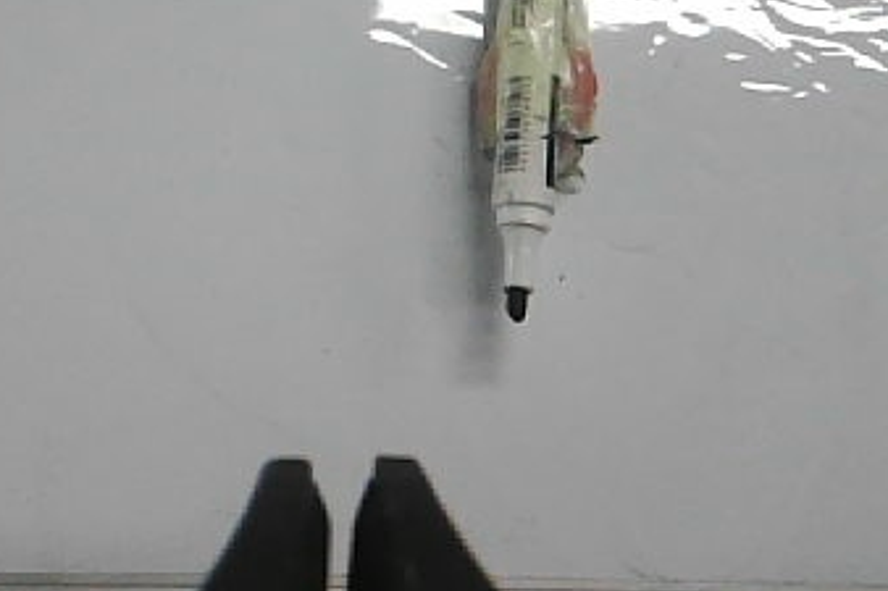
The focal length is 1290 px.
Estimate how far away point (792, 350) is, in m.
0.312
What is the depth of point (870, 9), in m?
0.341
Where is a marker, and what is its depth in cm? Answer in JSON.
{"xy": [529, 40], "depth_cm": 30.4}
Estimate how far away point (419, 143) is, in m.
0.324
